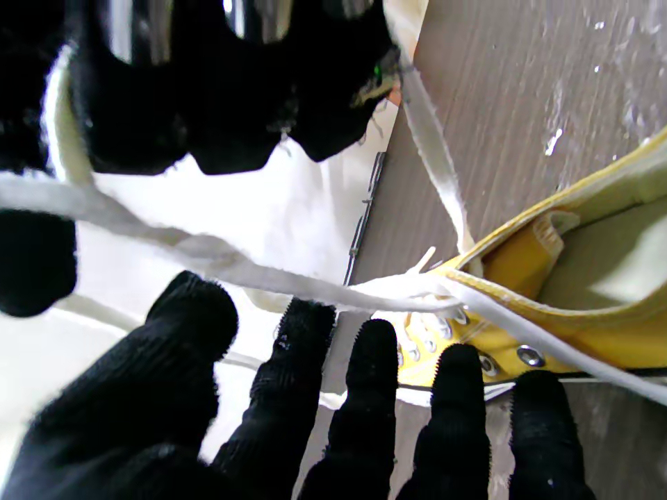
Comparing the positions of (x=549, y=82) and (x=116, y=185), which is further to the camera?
(x=116, y=185)

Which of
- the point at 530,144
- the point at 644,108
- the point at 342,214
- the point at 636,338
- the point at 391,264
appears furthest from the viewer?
the point at 342,214

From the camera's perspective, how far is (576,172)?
7.23 inches

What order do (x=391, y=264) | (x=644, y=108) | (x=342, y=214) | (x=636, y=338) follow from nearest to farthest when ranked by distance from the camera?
1. (x=636, y=338)
2. (x=644, y=108)
3. (x=391, y=264)
4. (x=342, y=214)

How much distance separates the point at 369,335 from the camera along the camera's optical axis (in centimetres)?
12.0

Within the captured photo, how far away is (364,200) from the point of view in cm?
50.5

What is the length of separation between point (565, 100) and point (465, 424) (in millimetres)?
192

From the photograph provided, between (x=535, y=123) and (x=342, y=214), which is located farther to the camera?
(x=342, y=214)

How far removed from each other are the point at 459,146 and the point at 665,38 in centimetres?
15.1

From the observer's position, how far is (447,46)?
403 mm

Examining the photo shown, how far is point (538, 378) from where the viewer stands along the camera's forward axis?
106 millimetres

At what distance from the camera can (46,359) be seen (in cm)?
39.5

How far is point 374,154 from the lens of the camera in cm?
50.5

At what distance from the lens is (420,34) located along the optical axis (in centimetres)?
51.8

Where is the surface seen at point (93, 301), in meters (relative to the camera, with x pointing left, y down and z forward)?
(0.260, 0.056, 0.411)

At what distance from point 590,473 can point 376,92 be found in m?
0.140

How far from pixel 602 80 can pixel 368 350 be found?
0.183 metres

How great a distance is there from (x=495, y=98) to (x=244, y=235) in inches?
11.87

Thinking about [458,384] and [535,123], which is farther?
[535,123]

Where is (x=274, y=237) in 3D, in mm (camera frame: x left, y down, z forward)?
(73, -15, 471)

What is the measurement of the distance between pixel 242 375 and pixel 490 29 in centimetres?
44.5

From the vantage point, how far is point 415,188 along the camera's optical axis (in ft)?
1.190

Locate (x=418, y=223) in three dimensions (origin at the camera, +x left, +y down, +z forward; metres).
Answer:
(-0.074, -0.023, 0.331)
